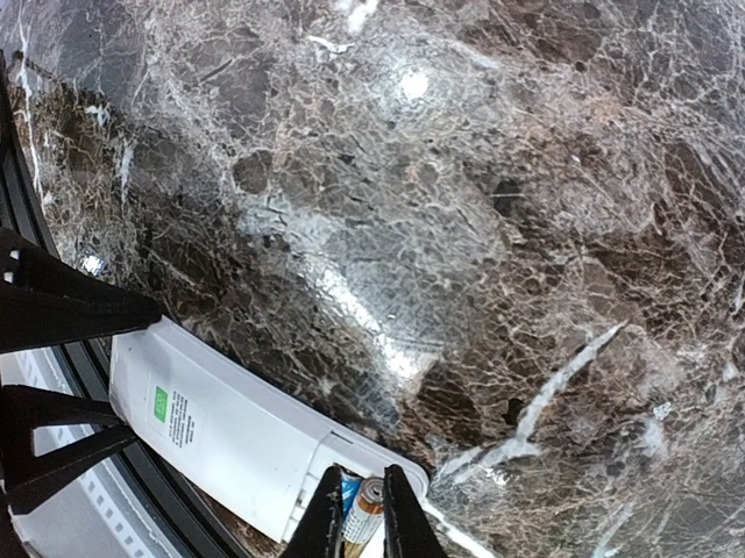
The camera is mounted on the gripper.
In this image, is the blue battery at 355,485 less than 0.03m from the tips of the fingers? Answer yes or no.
Yes.
